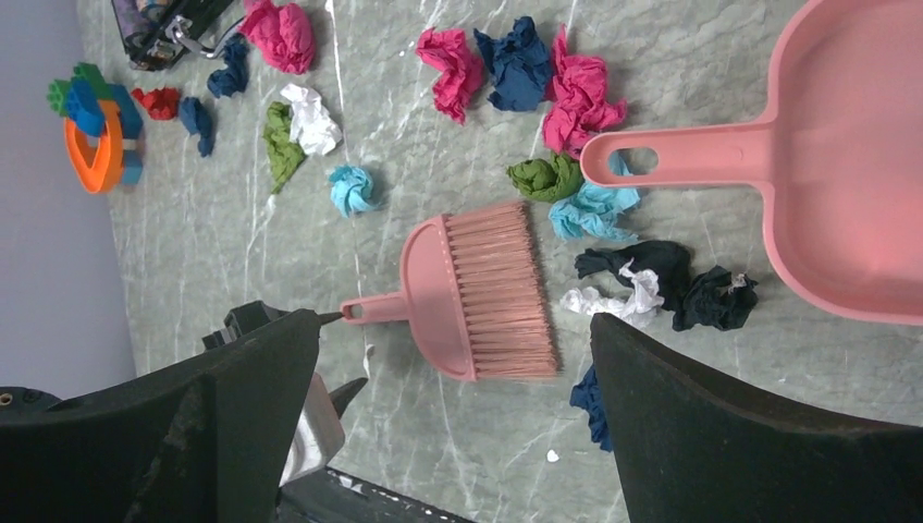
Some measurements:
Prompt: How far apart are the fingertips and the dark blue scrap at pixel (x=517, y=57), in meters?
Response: 0.191

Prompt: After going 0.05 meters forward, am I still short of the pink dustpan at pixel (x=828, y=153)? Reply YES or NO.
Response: YES.

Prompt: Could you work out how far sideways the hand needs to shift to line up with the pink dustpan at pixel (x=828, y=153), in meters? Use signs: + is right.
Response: +0.171

